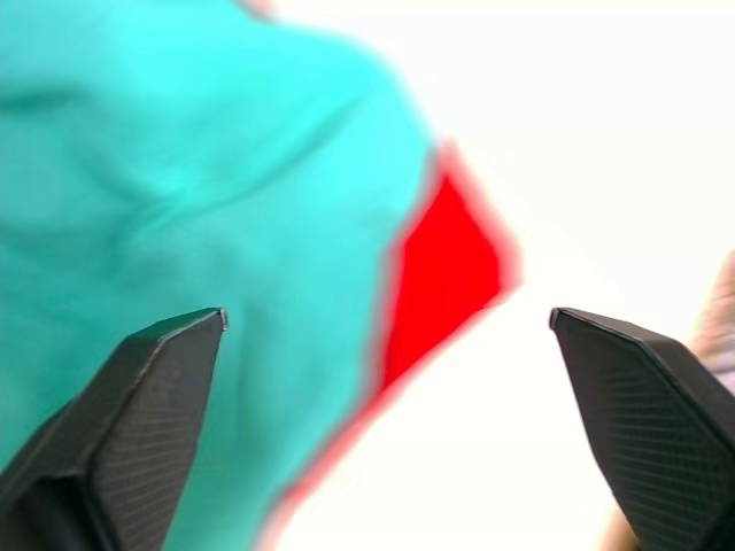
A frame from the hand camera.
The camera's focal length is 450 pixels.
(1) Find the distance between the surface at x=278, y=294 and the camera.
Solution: 13 centimeters
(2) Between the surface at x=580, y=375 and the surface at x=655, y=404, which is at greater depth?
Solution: The surface at x=580, y=375
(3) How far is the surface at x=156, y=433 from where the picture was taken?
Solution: 7 centimeters
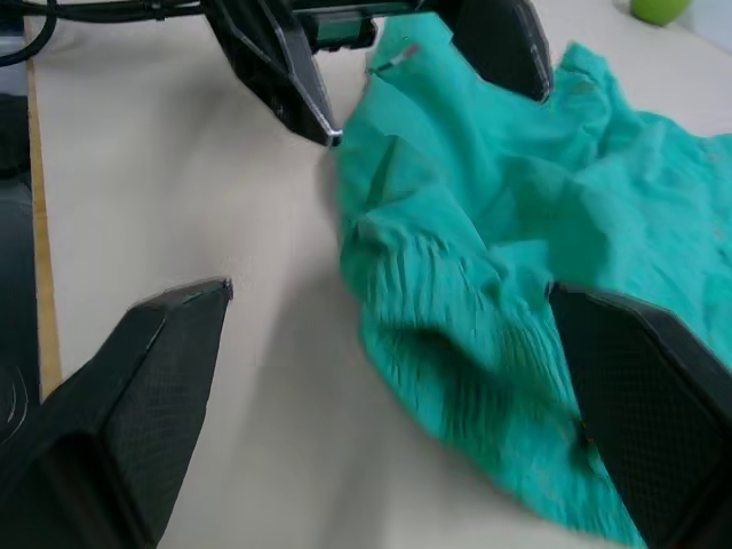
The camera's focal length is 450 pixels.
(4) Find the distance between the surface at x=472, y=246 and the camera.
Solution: 14 centimeters
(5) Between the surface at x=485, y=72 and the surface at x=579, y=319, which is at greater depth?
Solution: The surface at x=485, y=72
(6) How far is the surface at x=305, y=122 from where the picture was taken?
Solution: 13 centimeters
